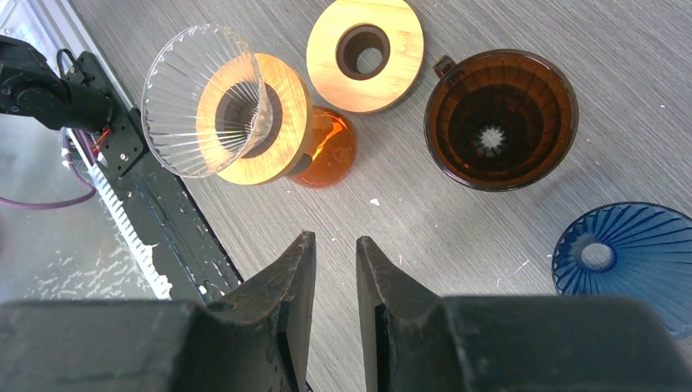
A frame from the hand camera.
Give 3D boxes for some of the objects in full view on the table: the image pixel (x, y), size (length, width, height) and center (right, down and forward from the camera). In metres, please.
- brown coffee dripper: [503, 119]; [0.103, 0.103, 0.082]; [0.126, -0.055, 0.302] m

